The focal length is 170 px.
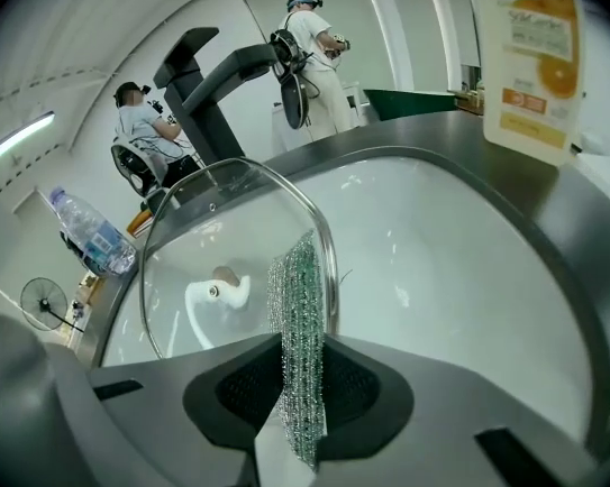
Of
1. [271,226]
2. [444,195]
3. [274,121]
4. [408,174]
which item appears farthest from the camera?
[274,121]

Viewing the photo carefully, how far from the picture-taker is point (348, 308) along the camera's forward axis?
0.214 metres

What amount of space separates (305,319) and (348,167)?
0.162 meters

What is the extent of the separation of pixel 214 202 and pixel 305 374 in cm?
21.7

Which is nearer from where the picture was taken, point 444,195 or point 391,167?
point 444,195

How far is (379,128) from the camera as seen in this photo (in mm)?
207

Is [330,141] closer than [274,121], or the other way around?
[330,141]

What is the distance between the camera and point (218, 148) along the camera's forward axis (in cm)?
17.8

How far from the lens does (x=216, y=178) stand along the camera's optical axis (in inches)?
8.34

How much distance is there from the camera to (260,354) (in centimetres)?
7.2

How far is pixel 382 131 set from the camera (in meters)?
0.195

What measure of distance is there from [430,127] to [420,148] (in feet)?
0.297

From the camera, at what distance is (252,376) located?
0.064m

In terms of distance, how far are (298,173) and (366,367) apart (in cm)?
18.7

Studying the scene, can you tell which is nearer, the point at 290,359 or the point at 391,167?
the point at 290,359

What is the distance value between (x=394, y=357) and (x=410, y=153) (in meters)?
0.179

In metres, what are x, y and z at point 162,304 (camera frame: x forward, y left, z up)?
(0.222, 0.238, -0.100)

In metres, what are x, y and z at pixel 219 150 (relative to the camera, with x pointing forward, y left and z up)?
(0.180, 0.104, 0.114)

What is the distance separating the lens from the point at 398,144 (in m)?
0.164

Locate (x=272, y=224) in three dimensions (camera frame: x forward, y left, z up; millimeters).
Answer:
(212, 41, 24)

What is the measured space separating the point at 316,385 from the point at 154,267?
0.310 meters

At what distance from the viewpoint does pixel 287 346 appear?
0.089 metres

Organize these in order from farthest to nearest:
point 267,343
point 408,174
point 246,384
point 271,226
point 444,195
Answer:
point 271,226, point 408,174, point 444,195, point 267,343, point 246,384
